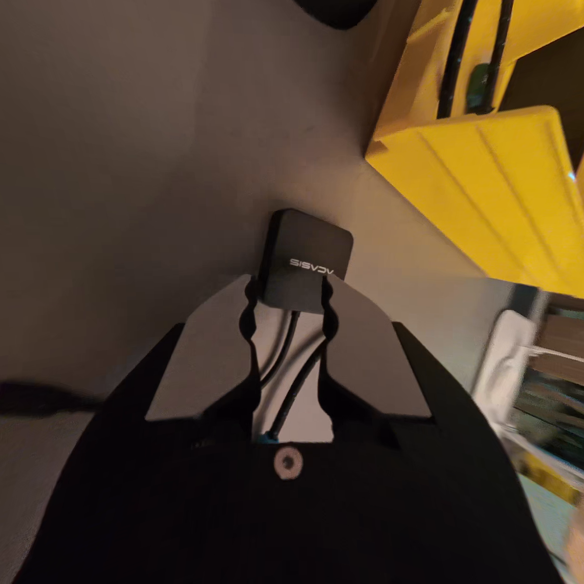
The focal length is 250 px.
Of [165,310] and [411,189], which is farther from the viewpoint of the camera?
[411,189]

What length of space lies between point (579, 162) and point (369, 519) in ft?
0.916

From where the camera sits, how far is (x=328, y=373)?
0.241 feet

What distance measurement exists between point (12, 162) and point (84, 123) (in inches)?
1.18

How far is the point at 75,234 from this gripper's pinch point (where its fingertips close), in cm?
10.2

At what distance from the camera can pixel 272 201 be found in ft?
0.491

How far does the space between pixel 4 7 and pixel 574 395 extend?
4.502m

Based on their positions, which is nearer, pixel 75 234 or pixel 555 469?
pixel 75 234

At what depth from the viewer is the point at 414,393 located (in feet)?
0.223

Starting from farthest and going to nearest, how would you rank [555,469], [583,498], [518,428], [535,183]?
[518,428] → [555,469] → [583,498] → [535,183]

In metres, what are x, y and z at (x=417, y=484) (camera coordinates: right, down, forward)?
(0.024, 0.037, 0.047)

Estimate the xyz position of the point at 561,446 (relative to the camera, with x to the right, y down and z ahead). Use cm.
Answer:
(409.1, 234.0, 372.1)

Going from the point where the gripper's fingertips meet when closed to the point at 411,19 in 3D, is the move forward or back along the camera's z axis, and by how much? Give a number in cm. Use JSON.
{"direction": "forward", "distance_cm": 3.2}

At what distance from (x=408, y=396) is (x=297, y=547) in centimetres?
4.3

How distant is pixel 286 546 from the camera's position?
40 mm

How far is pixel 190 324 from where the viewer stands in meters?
0.093

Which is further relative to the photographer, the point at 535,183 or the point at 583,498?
the point at 583,498

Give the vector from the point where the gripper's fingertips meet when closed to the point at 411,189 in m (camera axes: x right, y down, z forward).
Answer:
(0.093, -0.072, 0.043)

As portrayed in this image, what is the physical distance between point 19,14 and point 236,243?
4.35 inches

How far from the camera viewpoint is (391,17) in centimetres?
16.7

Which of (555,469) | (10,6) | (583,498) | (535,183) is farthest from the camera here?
(555,469)

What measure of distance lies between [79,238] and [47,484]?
120mm

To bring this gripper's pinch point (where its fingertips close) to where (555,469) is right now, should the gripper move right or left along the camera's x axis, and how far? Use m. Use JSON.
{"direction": "right", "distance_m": 0.344}

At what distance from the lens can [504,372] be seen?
383 mm

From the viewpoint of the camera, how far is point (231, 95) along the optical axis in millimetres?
127

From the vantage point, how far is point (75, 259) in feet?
0.355

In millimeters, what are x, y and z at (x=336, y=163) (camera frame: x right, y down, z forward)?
(30, -88, 168)
